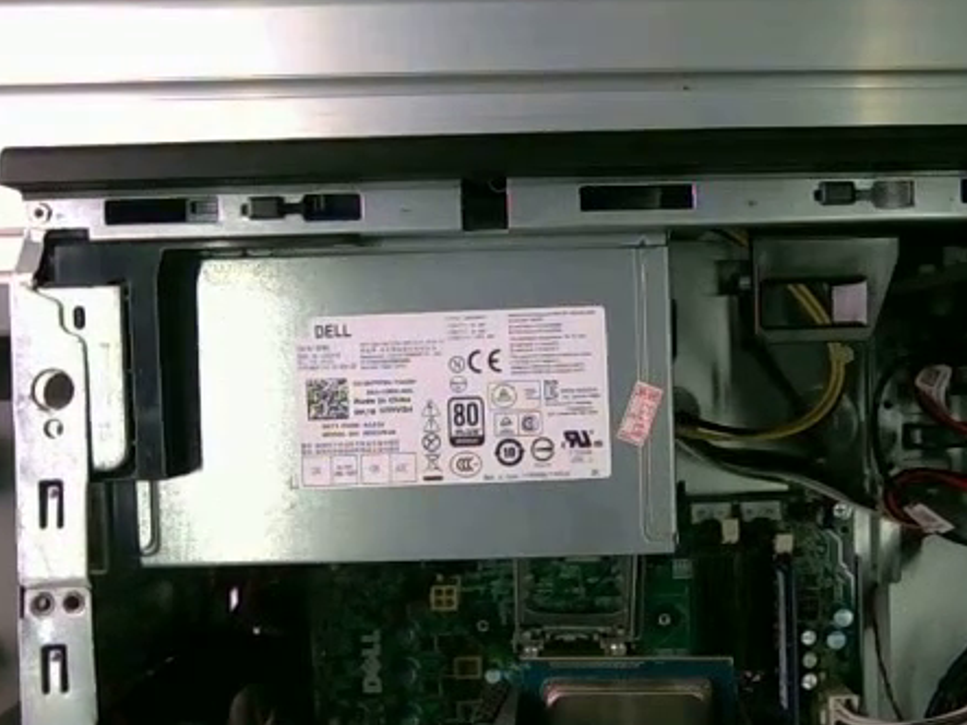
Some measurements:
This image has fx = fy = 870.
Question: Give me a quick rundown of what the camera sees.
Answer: The view is into a desktop computer with a grey Dell power supply mounted near the top, carrying a white label. A green motherboard sits in the lower part, with a square metal-topped chip at the bottom edge. Yellow, black and red cables run along the right side.

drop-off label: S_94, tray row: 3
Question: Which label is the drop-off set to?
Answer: S_94

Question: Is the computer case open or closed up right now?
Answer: It's open, with the inside exposed.

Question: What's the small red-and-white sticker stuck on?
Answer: It's on the grey power supply, to the right of the big white label.

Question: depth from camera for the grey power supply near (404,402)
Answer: About 8.4 inches

